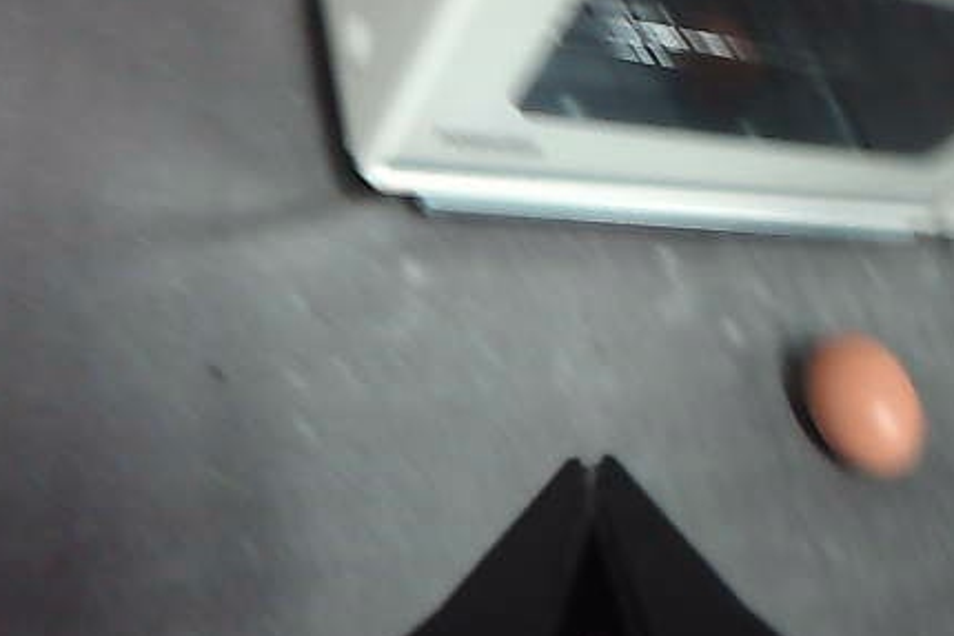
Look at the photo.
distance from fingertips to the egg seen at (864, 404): 31 cm
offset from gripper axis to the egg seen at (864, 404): right by 11 cm / down by 14 cm
